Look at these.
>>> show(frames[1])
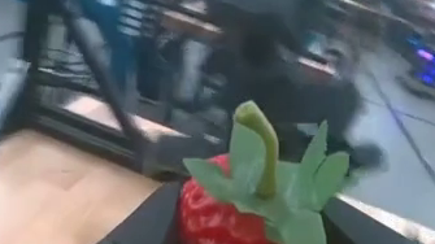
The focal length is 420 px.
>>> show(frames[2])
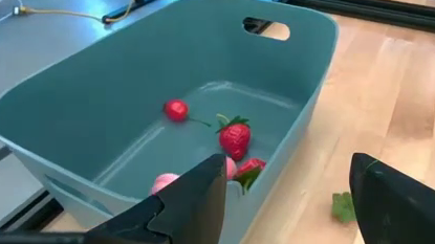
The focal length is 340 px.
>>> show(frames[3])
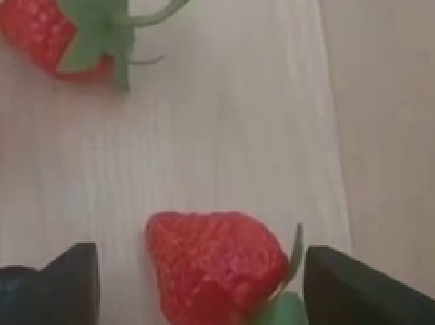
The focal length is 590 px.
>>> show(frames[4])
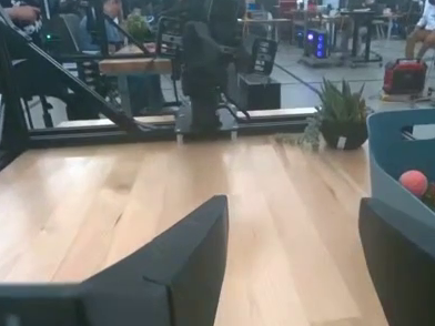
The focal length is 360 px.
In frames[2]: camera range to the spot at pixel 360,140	360 mm
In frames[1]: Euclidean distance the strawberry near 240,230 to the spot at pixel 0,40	3362 mm
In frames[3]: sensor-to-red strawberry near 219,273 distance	130 mm
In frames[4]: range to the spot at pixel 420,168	458 mm
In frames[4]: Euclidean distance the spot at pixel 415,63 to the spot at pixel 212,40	4356 mm
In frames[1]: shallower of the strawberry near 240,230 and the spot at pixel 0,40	The strawberry near 240,230
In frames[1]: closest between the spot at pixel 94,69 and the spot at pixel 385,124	The spot at pixel 94,69
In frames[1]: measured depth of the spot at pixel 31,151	612 mm
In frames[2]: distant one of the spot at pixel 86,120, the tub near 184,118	The tub near 184,118
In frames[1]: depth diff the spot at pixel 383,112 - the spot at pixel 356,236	4569 mm
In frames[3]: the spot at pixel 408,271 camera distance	170 mm
